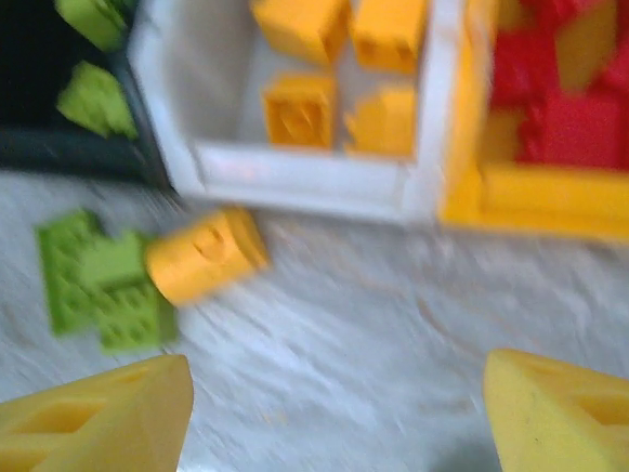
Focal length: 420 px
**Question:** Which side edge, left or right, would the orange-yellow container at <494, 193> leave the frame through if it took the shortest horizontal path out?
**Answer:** right

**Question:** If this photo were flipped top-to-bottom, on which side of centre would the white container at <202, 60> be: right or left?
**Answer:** left

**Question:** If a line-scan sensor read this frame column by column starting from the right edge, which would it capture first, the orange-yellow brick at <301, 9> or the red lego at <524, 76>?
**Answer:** the red lego

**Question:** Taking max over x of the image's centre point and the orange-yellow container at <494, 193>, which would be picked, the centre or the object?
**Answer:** the object

